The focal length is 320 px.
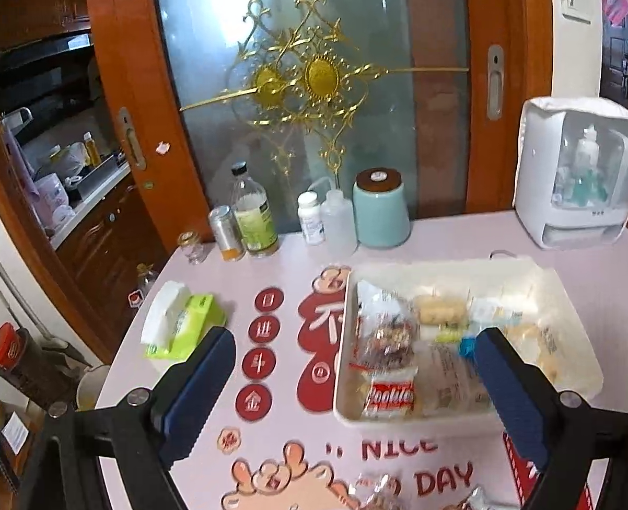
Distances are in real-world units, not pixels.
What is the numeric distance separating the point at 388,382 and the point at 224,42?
25.22 inches

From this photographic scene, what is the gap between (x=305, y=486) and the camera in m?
0.31

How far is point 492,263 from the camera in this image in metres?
0.43

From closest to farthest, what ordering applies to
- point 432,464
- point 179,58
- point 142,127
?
point 432,464 < point 179,58 < point 142,127

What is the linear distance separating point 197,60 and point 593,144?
79.4 cm

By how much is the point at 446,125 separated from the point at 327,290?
1.370ft

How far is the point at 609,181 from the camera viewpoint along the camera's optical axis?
408 millimetres

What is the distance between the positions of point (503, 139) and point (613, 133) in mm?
253

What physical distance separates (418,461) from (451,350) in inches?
5.80

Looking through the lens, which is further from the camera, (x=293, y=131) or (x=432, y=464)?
(x=293, y=131)

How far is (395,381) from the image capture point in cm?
34.6

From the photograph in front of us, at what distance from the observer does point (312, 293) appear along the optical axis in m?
0.57

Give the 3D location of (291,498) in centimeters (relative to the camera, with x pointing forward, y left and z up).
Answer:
(30.1, 3.6, -28.8)

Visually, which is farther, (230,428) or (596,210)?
(596,210)

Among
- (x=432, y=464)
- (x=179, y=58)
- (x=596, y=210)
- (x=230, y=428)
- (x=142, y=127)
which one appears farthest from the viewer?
(x=142, y=127)

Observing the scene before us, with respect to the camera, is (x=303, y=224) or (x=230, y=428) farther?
(x=303, y=224)

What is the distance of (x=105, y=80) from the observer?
542 mm

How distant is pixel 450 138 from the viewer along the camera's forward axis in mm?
609

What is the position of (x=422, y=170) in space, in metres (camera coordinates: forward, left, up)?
(0.669, -0.240, 0.188)

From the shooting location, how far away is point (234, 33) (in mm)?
499

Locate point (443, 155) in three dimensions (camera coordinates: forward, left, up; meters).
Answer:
(0.638, -0.279, 0.217)

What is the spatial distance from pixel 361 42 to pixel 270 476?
0.70 meters

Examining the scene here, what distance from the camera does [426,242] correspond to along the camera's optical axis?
61.9 centimetres
